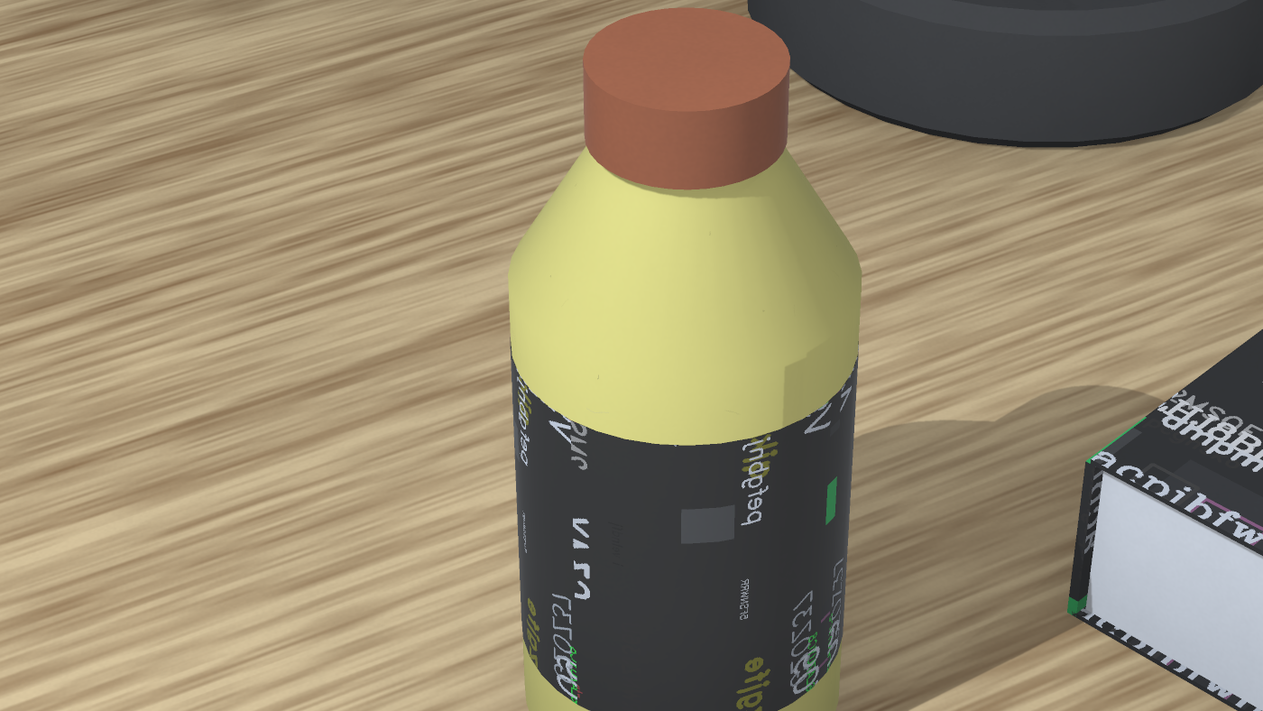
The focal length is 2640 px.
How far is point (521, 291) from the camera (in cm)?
39.6
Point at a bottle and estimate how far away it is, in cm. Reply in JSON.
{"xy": [684, 389], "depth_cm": 38.3}
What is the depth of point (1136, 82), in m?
0.582
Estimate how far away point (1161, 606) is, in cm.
45.3
